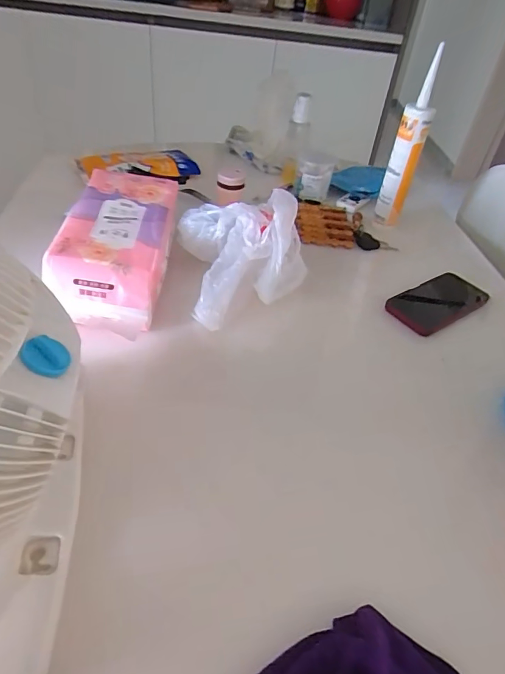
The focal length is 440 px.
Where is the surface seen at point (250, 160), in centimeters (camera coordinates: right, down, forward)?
(-0.3, -40.0, 100.6)

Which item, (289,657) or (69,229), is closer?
(289,657)

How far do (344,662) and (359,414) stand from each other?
0.34 m

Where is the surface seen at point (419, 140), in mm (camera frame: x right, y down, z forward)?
(272, -320, 721)

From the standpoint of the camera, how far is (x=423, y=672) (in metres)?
0.31

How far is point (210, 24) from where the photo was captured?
1421 mm

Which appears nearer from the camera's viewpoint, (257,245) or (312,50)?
(257,245)

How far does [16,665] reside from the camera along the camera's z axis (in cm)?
28.7

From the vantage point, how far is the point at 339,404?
2.019 feet

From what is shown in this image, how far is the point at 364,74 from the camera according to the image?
1452mm

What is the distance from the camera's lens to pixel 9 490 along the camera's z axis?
0.877 feet

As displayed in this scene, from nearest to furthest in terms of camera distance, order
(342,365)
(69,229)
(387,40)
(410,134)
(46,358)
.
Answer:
(46,358) → (69,229) → (342,365) → (410,134) → (387,40)

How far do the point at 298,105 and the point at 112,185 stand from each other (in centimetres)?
42.0

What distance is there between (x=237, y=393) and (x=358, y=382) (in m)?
0.17

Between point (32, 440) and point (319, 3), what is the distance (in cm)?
173.6

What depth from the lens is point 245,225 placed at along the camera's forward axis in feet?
1.94

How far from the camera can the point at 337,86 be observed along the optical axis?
58.76 inches

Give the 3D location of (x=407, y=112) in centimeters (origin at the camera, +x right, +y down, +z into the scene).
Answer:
(24.8, -35.8, 70.6)

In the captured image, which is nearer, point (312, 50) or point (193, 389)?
point (193, 389)

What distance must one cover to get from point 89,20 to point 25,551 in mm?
1668

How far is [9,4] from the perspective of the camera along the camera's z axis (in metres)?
1.44

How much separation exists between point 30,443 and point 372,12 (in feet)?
5.89

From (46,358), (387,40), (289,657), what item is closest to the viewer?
(46,358)
